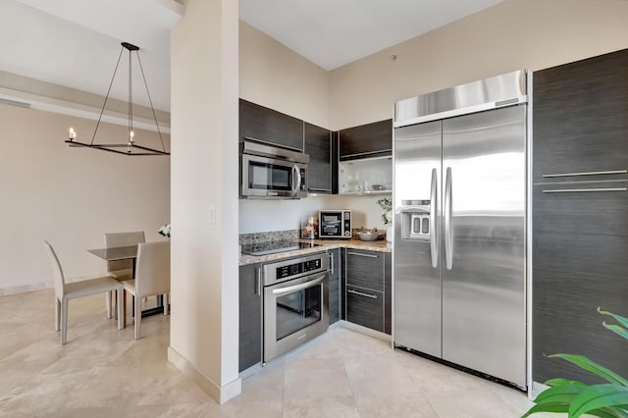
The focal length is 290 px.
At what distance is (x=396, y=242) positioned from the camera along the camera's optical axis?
248 centimetres

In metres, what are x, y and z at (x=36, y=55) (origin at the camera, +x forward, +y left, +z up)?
(3.14, 3.03, 1.68)

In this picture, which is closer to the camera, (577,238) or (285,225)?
(577,238)

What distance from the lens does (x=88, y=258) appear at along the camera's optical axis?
473 cm

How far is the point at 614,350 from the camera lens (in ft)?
5.48

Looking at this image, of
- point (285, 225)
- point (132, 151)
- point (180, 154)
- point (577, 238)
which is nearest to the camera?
point (577, 238)

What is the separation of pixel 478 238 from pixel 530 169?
569 mm

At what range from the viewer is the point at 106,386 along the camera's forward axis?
2.05m

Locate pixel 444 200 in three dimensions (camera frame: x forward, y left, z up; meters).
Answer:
(2.21, -1.00, 0.06)

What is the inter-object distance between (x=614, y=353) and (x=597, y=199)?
898mm

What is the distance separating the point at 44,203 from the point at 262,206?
3.76 metres

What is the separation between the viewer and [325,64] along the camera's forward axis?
3480mm

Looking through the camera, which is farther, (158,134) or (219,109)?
(158,134)

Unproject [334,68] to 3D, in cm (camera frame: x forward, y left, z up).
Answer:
(358, -25, 175)

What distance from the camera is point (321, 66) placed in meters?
3.52

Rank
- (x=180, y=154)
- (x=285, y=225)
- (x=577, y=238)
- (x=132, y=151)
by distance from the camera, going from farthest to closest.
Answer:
(x=132, y=151)
(x=285, y=225)
(x=180, y=154)
(x=577, y=238)

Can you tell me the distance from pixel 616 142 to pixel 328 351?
8.07 feet

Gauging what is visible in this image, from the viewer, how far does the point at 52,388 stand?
79.8 inches

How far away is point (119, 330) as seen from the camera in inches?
116

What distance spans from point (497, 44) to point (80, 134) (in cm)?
571

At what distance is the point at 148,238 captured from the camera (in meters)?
5.38

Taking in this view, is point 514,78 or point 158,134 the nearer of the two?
point 514,78

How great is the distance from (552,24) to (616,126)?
45.3 inches
